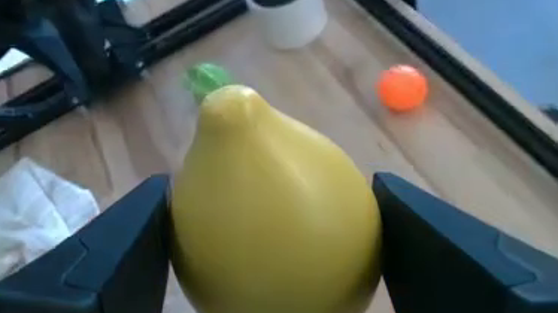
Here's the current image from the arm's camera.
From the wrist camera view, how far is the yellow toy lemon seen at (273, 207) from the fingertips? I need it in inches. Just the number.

1.0

